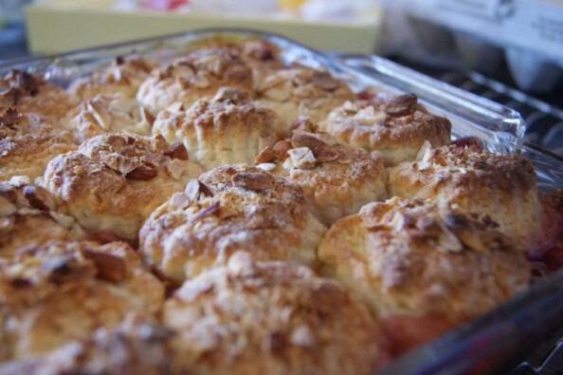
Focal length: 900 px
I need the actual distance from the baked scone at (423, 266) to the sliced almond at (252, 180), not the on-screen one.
About 2.7 inches.
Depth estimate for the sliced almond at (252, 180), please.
The depth is 12.1 inches.
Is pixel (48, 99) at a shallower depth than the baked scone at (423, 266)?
nope
